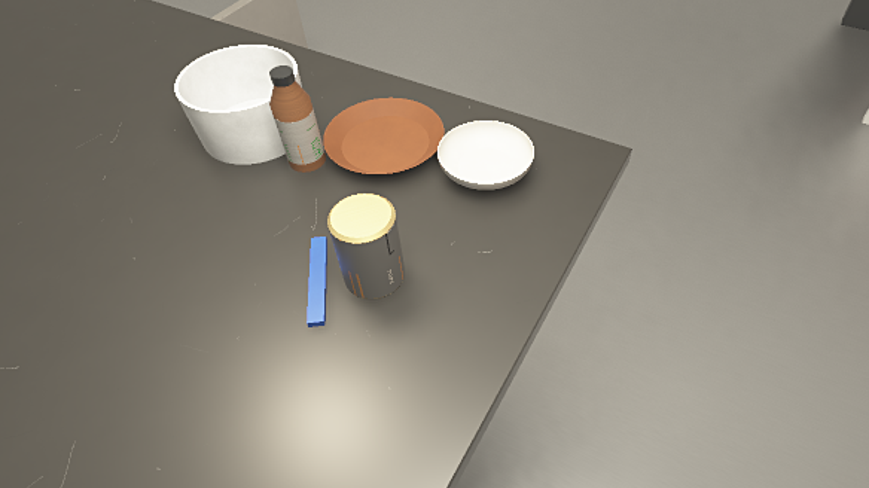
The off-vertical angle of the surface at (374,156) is 90°.
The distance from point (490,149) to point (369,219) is 11.5 inches.
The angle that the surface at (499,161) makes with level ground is 0°.
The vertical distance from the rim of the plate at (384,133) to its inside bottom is 0.7 inches.
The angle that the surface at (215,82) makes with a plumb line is 3°.
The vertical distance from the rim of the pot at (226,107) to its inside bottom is 3.6 inches.
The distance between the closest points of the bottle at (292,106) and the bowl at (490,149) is 6.7 inches.
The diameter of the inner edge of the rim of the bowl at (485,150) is 5.2 inches.
